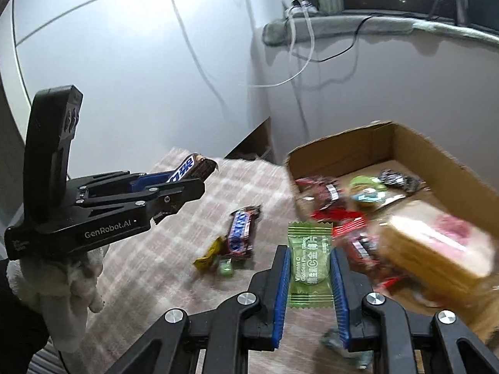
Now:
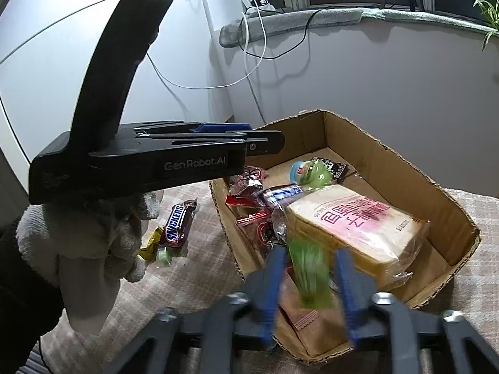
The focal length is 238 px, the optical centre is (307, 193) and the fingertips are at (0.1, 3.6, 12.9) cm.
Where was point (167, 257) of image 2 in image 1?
[230, 270]
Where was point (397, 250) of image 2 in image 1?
[488, 265]
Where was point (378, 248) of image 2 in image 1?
[475, 264]
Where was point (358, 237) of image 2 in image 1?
[457, 254]
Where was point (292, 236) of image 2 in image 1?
[389, 252]
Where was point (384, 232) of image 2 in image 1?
[476, 249]
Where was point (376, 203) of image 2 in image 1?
[461, 221]
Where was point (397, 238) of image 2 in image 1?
[486, 254]
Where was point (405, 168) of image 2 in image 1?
[481, 188]
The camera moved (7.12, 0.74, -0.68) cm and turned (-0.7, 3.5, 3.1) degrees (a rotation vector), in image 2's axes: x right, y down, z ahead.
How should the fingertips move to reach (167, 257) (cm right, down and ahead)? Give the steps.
Match in image 1: (230, 270)
Lens distortion: too large to triangulate
Depth by eye ≈ 22.8 cm
Right of the camera ≈ -15.9 cm
Down from the camera ≈ 7.2 cm
From the fingertips = (right, down, depth) - fingertips = (-15.9, 7.2, 22.8) - (0.1, 3.6, 12.9) = (-16.0, 3.6, 9.9) cm
Is that point where the fingertips would close? no
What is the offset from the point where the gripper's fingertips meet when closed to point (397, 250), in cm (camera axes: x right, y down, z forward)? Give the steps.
Match in image 1: (488, 265)
Lens distortion: too large to triangulate
Depth by eye ≈ 15.3 cm
Right of the camera ≈ 6.2 cm
Down from the camera ≈ 3.9 cm
From the fingertips = (right, down, depth) - fingertips = (6.2, 3.9, 15.3) - (0.1, 3.6, 12.9) = (6.1, 0.3, 2.4) cm
Is that point where the fingertips would close? no
